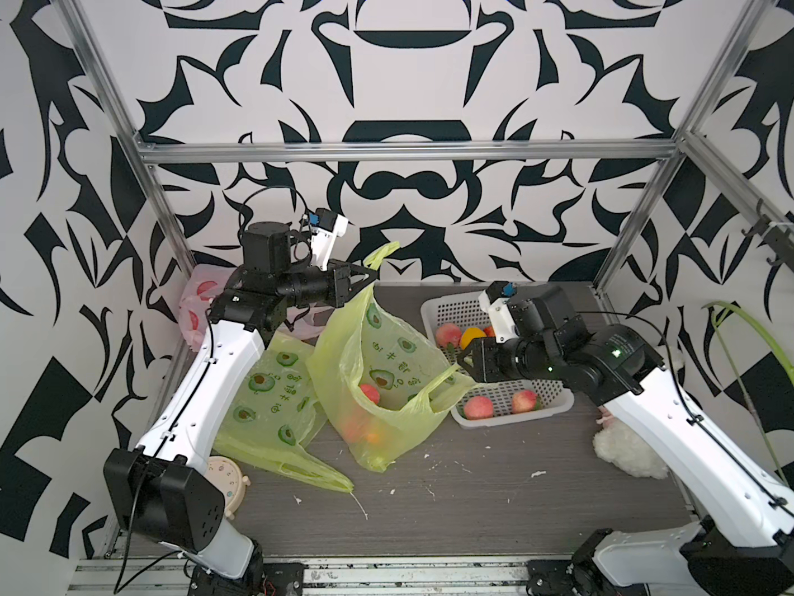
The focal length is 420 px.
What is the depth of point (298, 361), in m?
1.031
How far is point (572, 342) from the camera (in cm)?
50.3
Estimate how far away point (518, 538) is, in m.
0.807
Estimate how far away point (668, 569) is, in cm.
52.4
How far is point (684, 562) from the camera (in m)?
0.483
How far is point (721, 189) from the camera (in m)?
0.809
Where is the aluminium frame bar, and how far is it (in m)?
(147, 149), 0.930 m
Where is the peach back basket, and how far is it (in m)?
(524, 400), 0.925 m
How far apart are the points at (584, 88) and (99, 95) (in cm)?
97.2
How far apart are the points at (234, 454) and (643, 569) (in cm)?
74.0
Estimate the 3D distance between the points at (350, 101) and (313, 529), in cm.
86.6
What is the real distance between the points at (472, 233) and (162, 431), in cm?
91.7
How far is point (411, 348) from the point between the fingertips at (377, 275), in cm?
15.1
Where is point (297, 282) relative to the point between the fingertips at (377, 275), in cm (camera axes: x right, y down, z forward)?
-11.7, 2.3, -9.3
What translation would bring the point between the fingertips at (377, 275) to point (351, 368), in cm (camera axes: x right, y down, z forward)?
-4.4, 16.1, 2.2
